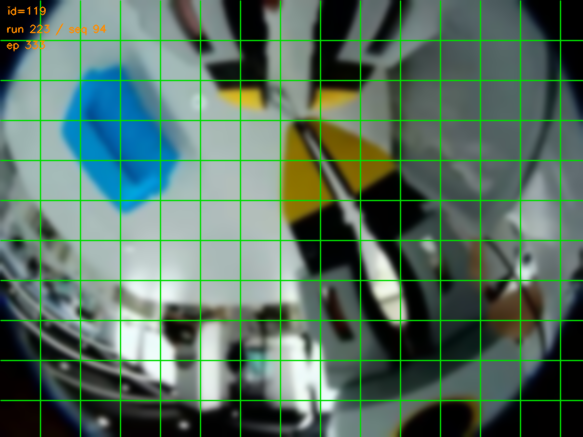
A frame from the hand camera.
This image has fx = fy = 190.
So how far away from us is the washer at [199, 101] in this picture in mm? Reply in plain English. Roughly 169 mm from the viewpoint.
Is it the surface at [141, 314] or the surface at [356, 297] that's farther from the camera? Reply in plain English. It would be the surface at [141, 314].
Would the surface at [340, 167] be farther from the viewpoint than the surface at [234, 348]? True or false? False
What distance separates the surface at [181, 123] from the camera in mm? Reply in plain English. 183 mm.
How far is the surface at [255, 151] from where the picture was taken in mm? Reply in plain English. The depth is 218 mm.
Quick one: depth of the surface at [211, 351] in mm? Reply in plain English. Looks like 2691 mm.
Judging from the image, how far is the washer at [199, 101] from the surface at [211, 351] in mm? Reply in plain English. Straight line: 4134 mm.
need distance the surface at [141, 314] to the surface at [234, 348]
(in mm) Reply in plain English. That's roughly 1672 mm.
